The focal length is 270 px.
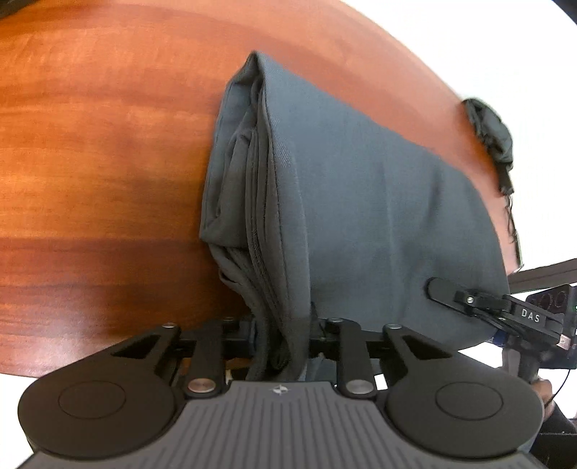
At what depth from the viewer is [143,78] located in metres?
0.16

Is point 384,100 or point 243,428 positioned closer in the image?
point 243,428

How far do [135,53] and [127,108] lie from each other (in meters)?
0.07

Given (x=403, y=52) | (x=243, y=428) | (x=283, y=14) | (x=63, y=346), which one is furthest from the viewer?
(x=403, y=52)

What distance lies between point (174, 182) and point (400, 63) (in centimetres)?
57.5

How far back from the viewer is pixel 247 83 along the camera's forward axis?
6.77 inches

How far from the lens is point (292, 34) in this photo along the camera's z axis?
0.27 metres

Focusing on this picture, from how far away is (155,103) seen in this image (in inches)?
6.27

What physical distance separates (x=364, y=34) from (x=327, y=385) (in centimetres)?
59.2

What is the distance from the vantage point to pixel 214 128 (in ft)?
0.59

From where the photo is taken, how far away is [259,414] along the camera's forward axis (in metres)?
0.05

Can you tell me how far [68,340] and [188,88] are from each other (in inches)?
7.64

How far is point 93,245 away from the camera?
0.408ft

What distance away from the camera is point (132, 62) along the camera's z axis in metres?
0.15

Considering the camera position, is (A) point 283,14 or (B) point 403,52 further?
(B) point 403,52

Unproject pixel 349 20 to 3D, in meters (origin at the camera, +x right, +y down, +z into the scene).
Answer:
(0.138, -0.453, 0.388)

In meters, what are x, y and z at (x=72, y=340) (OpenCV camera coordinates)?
(-0.114, 0.052, 0.105)

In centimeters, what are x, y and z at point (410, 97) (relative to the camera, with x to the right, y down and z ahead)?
(24.3, -27.6, 40.8)

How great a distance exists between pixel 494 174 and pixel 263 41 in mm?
997

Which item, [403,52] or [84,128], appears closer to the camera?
[84,128]

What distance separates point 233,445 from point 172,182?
0.502ft

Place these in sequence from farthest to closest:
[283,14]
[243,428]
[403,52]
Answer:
1. [403,52]
2. [283,14]
3. [243,428]

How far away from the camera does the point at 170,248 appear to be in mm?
150
